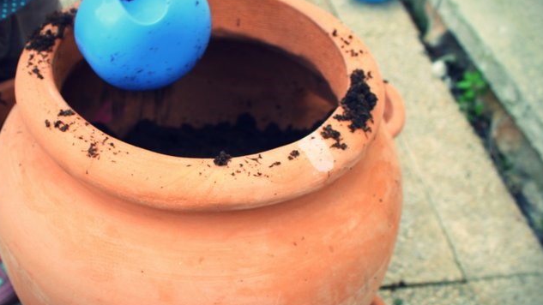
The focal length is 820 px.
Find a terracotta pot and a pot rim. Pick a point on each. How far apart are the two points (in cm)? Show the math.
Terracotta pot: at (198, 215), depth: about 56.3 cm
Pot rim: at (203, 172), depth: about 54.3 cm
Difference in the image plane: about 3.0 cm
Depth difference = 56.3 - 54.3 = 2.0 cm
Total distance = sqrt(difference in the image plane^2 + depth difference^2) = sqrt(3.0^2 + 2.0^2) = 3.6 cm
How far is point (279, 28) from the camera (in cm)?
69.5
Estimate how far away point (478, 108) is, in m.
1.051
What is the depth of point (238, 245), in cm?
56.4
